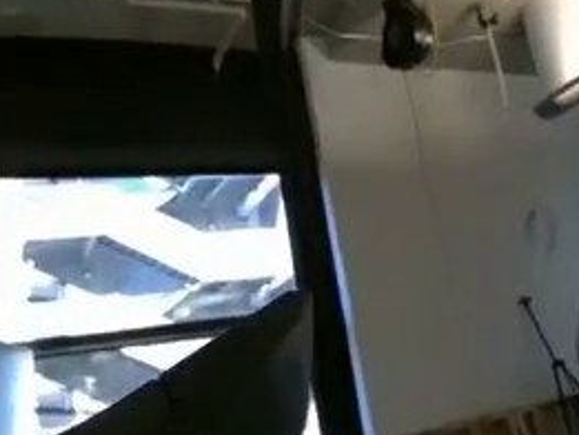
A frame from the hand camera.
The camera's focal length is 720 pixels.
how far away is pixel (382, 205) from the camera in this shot 3577 millimeters.
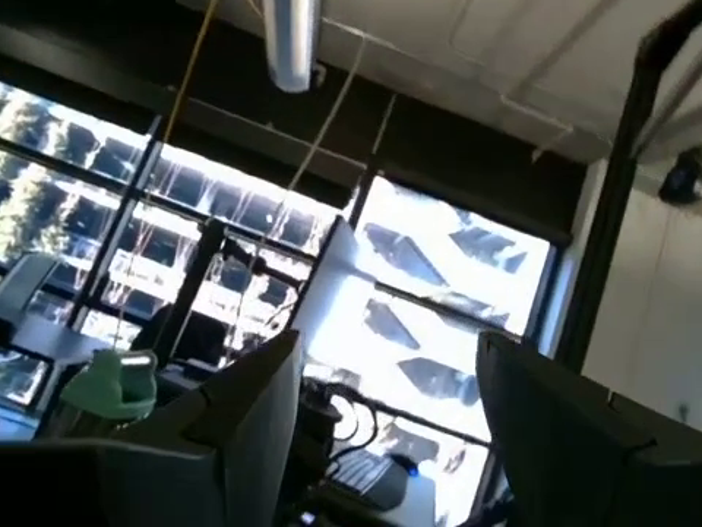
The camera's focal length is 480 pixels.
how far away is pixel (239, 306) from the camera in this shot 3312 millimeters.
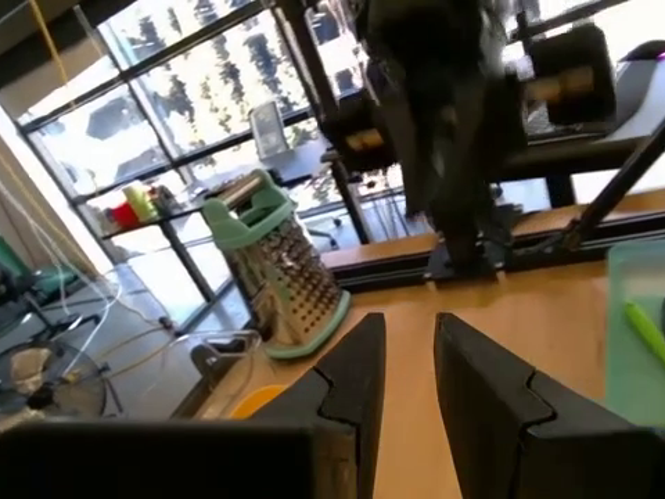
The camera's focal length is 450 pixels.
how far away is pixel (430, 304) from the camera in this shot 652 millimeters.
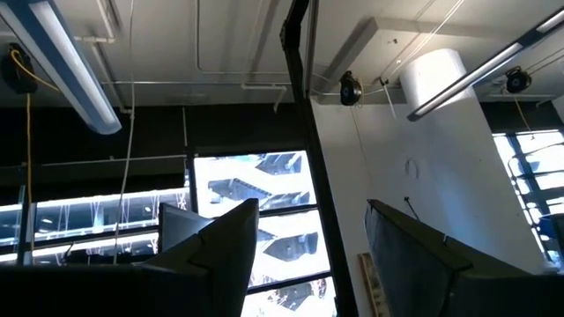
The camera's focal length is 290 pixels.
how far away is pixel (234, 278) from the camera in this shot 76 millimeters.
